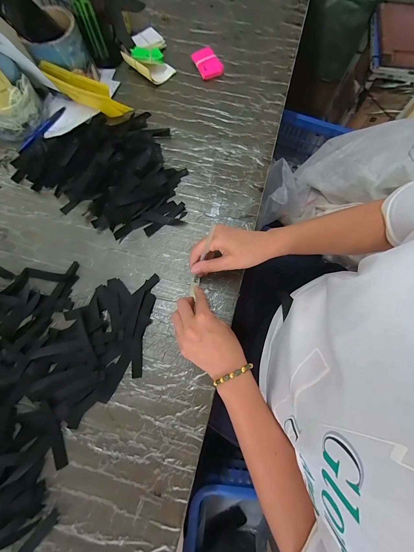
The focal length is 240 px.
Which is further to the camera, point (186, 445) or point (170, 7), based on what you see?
point (170, 7)

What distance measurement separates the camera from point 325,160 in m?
0.664

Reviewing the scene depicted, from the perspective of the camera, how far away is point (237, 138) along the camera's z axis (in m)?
0.493

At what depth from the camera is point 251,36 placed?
571 mm

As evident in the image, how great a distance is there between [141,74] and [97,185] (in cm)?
30.4

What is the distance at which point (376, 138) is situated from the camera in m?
0.611

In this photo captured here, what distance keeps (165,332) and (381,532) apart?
0.307 meters

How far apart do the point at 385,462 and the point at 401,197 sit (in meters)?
0.300

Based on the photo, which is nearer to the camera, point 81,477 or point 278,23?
point 81,477

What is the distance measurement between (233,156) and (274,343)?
362 millimetres

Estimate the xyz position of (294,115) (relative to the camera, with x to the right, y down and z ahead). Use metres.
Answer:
(0.268, -0.489, 0.733)

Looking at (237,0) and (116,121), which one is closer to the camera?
(116,121)

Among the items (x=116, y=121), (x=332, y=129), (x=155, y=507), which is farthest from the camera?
(x=332, y=129)

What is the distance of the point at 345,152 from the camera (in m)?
0.644

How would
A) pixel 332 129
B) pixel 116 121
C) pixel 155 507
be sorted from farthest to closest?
pixel 332 129 > pixel 116 121 > pixel 155 507

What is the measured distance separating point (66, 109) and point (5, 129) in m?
0.125

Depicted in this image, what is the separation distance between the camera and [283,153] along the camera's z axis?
0.829 m

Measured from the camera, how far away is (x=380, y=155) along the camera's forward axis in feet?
1.896

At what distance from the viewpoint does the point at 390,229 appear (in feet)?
1.077

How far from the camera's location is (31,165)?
468mm

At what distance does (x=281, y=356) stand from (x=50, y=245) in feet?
1.410

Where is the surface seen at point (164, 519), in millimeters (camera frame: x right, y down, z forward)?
(-56, 322, 318)

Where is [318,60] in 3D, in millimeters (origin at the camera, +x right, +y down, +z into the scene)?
(530, -1020, 1139)
